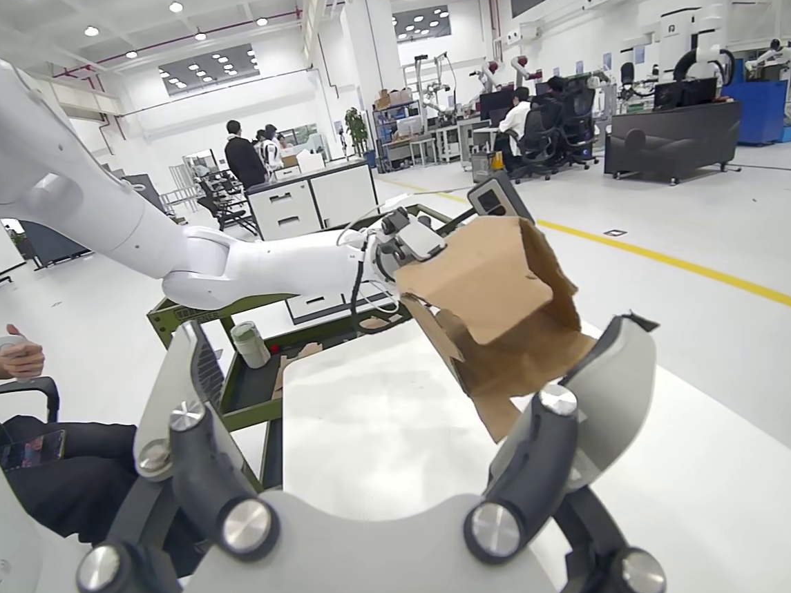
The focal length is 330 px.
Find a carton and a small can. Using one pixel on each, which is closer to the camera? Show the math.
Carton: at (500, 310), depth ≈ 15.4 cm
Small can: at (251, 343), depth ≈ 101.0 cm
Comparison: 15.4 < 101.0
Closer to the camera: carton
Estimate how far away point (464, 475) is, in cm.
42.9
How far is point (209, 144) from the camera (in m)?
5.593
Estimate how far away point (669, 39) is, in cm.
282.9
